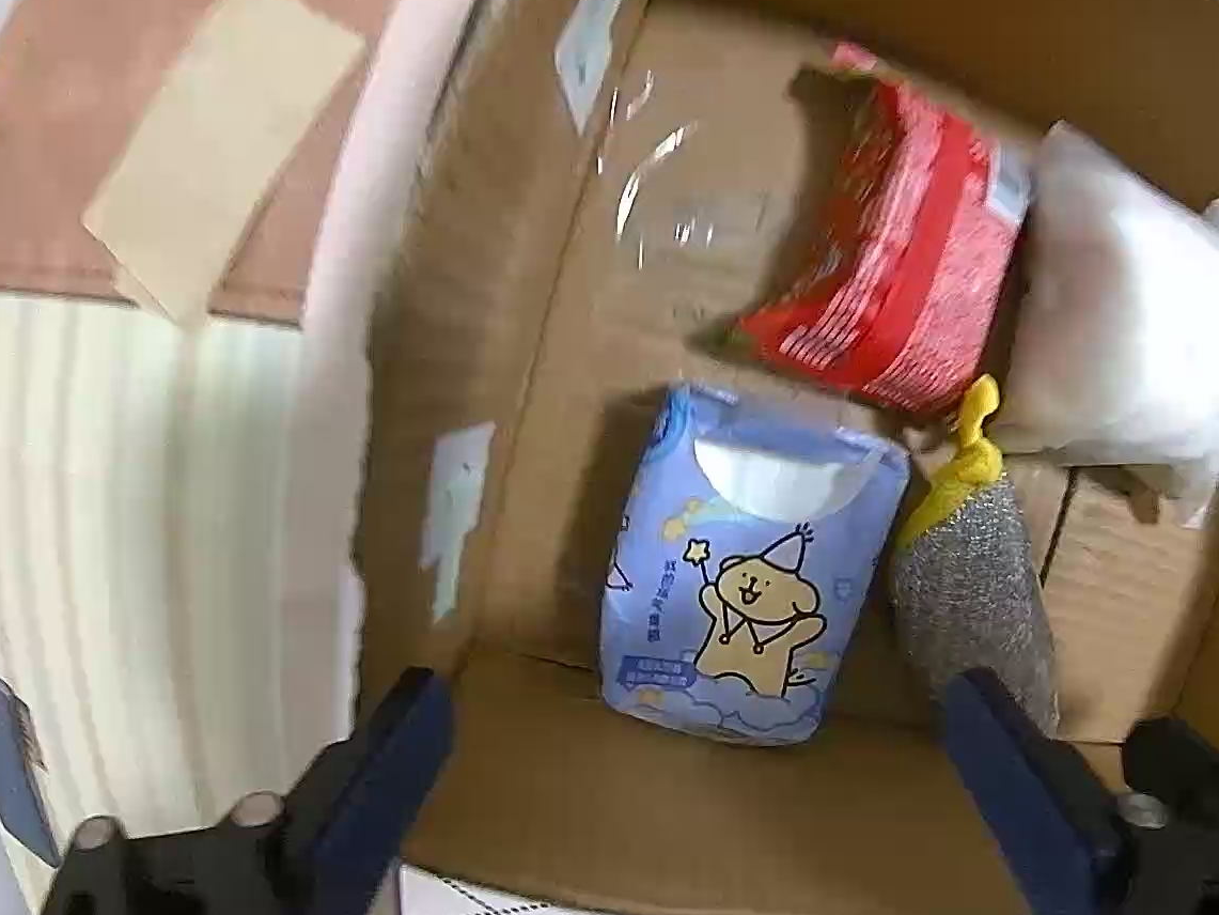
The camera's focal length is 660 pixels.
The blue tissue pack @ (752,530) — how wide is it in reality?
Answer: About 7.1 cm
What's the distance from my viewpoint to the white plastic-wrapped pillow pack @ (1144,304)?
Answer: About 15.3 cm
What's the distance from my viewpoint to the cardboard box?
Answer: About 19.7 cm
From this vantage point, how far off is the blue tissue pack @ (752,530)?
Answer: About 17.9 cm
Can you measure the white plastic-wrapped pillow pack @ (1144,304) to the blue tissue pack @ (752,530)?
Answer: About 13.5 cm
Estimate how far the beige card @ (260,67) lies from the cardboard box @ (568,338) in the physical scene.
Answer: About 17.4 cm
